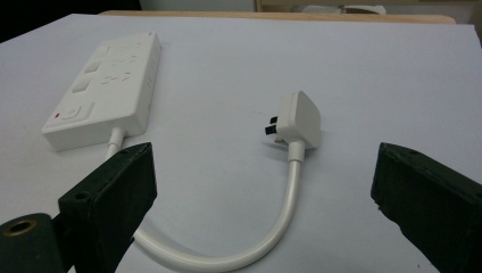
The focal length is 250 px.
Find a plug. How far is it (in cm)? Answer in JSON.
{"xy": [297, 122], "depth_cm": 17.1}
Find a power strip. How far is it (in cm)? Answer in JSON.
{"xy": [105, 104], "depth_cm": 23.7}
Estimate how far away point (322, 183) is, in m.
0.170
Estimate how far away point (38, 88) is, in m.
0.340
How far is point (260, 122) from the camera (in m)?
0.225
